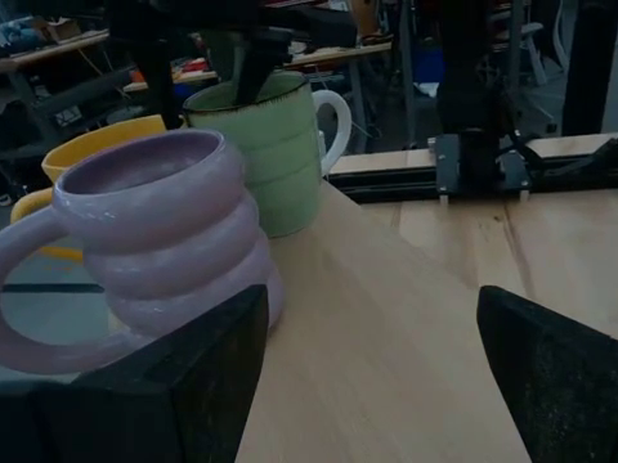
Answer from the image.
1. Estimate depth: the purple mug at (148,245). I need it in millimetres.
175 mm
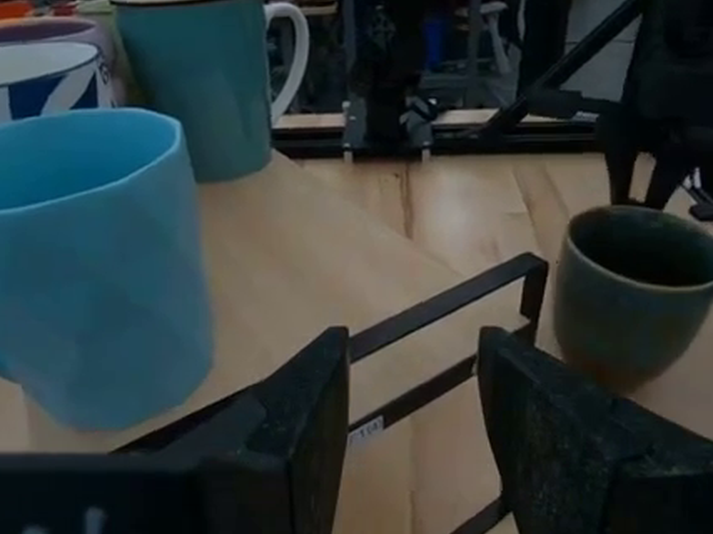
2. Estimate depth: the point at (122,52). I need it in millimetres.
340 mm
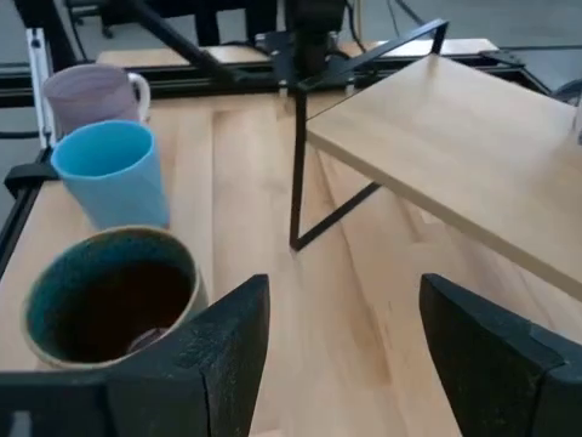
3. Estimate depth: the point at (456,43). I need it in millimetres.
768 mm
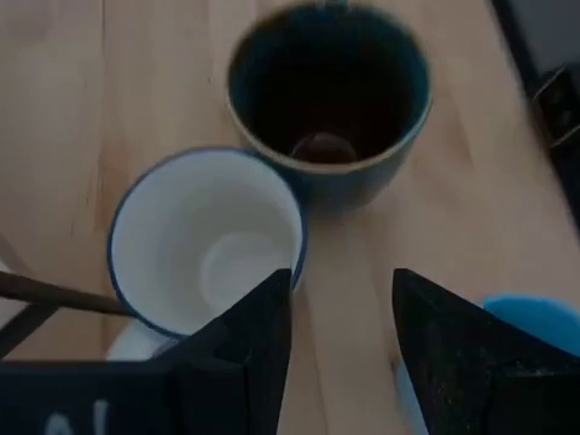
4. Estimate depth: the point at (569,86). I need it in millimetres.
253 mm
